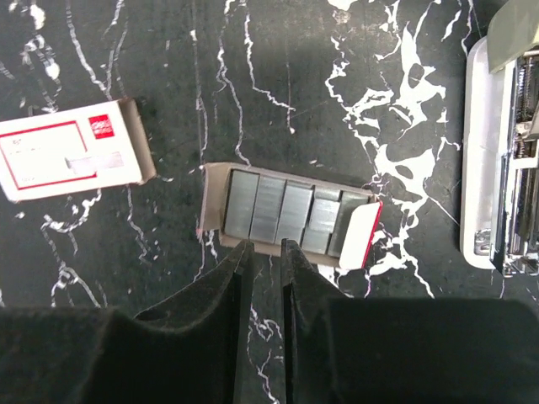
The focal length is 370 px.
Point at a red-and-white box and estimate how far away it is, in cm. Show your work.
Pixel: (74, 151)
Edge pixels: (60, 111), (75, 191)
Span in the image = √((75 - 60)² + (191 - 111)²) = 81 px
Physical span ≈ 3.6 cm
Depth = focal length · physical span / span in the image = 370 · 3.6 / 81 = 16.4 cm
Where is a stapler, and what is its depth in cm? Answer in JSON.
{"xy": [528, 61], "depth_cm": 12.4}
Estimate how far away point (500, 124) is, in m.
0.135
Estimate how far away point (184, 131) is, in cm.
17.3
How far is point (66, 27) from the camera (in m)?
0.160
